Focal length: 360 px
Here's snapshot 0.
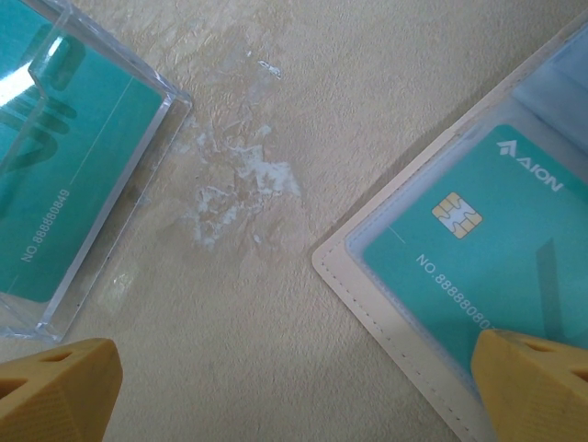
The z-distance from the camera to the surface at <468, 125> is 0.114 m.
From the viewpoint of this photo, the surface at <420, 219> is 0.106 m away.
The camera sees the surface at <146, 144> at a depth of 0.135 m.
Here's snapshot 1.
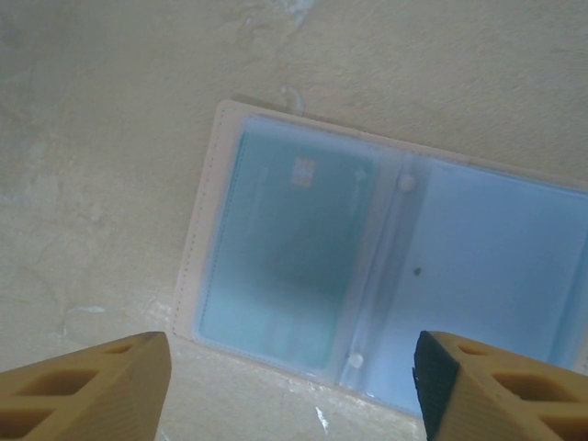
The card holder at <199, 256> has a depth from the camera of 0.156 m.
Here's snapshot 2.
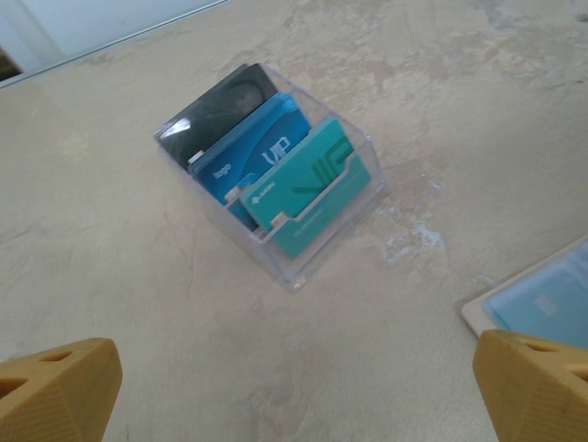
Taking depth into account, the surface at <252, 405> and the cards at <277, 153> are 0.158 m apart.
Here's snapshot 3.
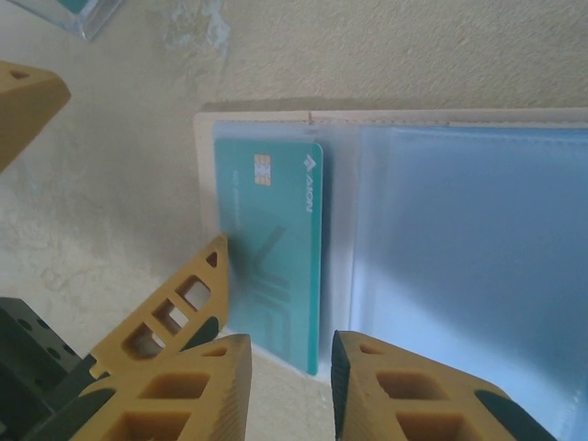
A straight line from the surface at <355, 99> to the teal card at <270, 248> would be 0.060 m long.
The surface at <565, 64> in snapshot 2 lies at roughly 0.302 m from the camera.
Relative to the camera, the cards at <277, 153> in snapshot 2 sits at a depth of 0.245 m.
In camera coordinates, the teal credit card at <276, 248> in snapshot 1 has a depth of 0.148 m.
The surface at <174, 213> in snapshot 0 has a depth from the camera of 0.132 m.
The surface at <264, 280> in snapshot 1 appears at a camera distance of 0.150 m.
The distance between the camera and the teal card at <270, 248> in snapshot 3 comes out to 0.135 m.
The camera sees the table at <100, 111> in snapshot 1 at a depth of 0.166 m.
